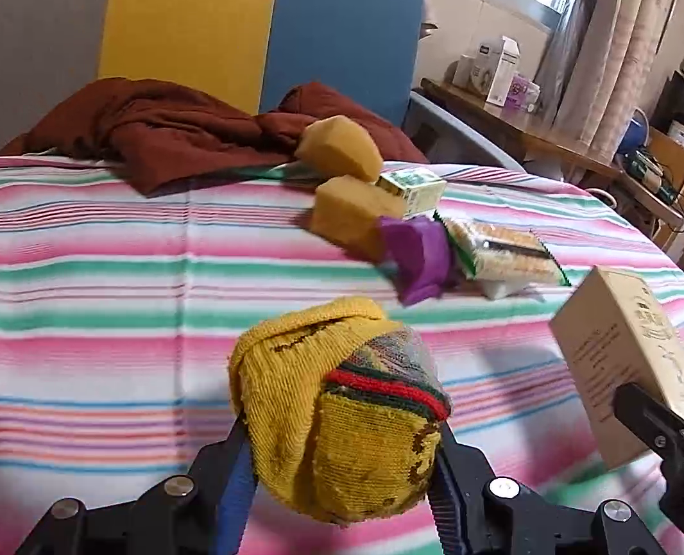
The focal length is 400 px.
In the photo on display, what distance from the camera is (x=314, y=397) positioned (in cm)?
9.5

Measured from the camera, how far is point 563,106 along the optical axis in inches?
52.26

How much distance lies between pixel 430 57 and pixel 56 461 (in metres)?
1.435

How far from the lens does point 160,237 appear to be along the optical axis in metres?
0.243

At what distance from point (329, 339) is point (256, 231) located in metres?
0.188

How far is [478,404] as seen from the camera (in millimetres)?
194

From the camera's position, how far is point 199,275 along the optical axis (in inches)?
8.79

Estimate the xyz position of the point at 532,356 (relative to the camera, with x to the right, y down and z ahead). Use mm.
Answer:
(128, 51, 238)

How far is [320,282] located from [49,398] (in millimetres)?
170

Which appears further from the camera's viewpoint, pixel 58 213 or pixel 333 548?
pixel 58 213

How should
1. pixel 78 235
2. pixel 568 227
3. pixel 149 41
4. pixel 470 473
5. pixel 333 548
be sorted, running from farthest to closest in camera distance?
pixel 149 41
pixel 568 227
pixel 78 235
pixel 333 548
pixel 470 473

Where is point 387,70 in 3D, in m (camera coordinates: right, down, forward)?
(0.114, -0.520, 0.884)

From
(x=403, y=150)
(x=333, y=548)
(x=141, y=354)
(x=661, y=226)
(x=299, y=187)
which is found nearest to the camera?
(x=333, y=548)

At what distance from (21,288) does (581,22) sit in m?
1.810

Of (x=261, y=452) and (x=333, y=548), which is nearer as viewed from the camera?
(x=261, y=452)

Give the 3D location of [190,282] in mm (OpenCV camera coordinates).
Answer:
(-87, 2, 216)

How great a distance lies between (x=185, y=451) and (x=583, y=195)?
2.331ft

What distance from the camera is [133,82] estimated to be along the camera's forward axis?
0.987 ft

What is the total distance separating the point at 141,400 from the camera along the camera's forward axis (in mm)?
148

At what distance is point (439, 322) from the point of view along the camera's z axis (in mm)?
246

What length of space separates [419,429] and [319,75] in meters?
0.909

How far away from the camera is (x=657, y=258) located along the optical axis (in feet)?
1.662
